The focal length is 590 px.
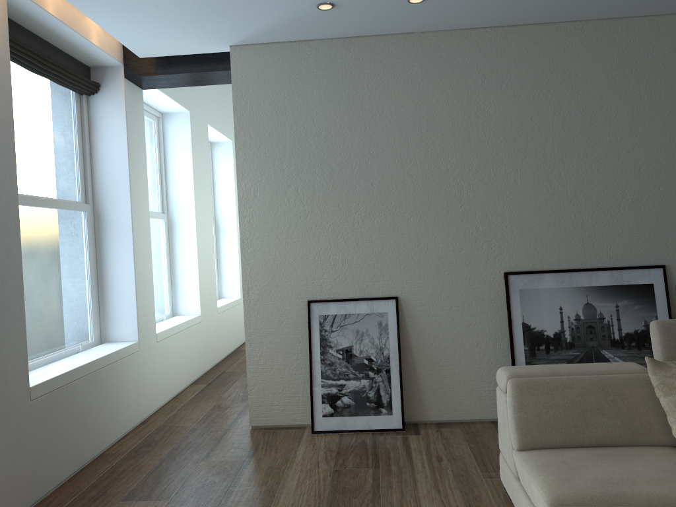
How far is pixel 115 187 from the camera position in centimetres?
493

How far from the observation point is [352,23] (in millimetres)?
4220

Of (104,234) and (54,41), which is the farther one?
(104,234)

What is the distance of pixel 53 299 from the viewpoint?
4.28m

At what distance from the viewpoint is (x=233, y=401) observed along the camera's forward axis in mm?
5449

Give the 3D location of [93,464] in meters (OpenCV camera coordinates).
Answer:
(-1.66, 1.44, 3.98)

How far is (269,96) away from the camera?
454 centimetres

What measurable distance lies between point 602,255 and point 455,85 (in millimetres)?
1697

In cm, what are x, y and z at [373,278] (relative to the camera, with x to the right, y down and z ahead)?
(27, 20, 452)

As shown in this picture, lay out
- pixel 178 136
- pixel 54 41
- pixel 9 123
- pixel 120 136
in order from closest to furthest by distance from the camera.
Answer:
pixel 9 123 → pixel 54 41 → pixel 120 136 → pixel 178 136

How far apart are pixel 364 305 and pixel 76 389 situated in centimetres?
210

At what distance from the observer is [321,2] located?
12.5 ft

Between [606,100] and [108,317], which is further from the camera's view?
[108,317]

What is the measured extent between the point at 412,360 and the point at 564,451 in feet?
6.01

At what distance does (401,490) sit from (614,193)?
270 cm

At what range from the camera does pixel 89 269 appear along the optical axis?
483 centimetres

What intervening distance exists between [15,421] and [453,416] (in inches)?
117

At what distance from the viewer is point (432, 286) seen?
14.8ft

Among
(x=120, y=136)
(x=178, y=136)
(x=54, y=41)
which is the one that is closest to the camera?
(x=54, y=41)

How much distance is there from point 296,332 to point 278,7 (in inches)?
92.5

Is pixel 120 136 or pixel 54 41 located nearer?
pixel 54 41

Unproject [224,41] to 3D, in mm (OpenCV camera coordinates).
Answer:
(-864, -1615, 4467)

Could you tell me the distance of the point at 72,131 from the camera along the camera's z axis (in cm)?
474
